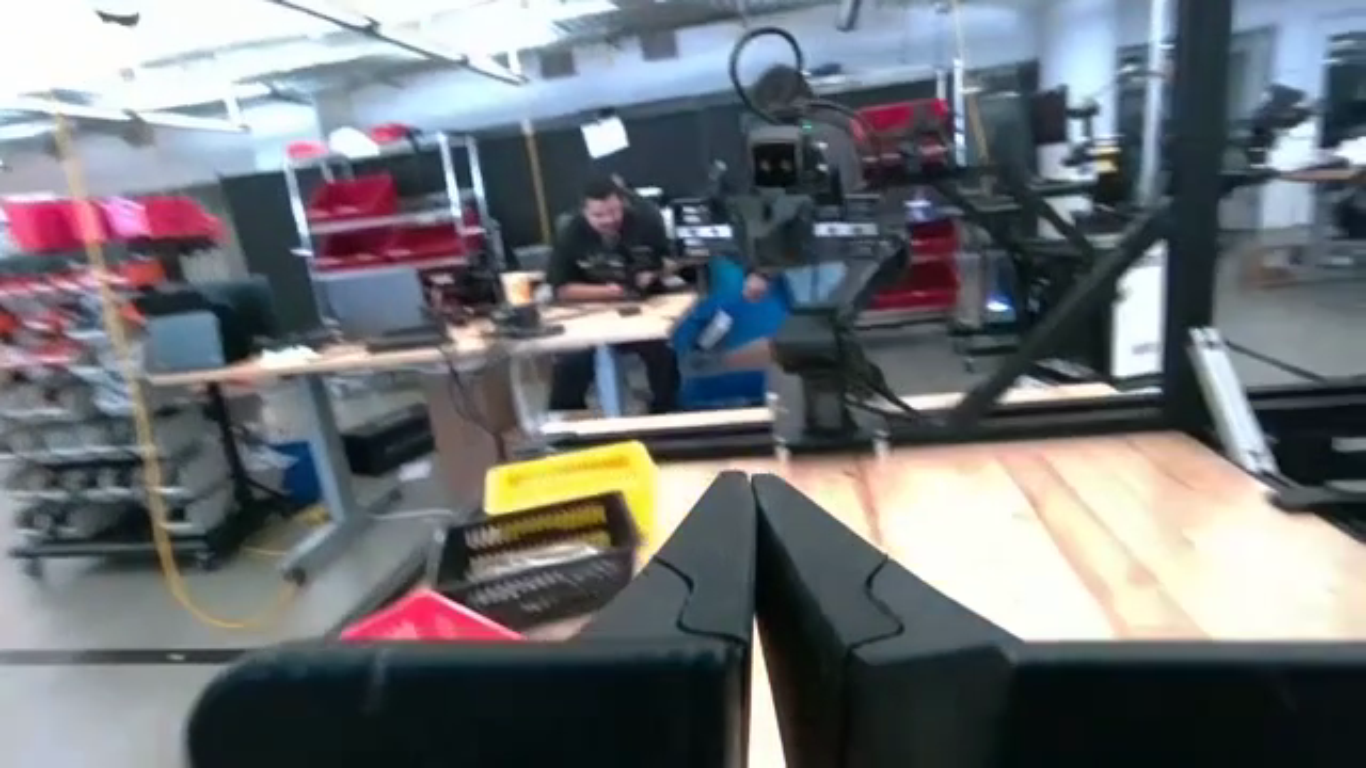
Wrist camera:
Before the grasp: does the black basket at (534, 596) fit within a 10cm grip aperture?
no
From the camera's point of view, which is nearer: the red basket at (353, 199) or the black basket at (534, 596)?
the black basket
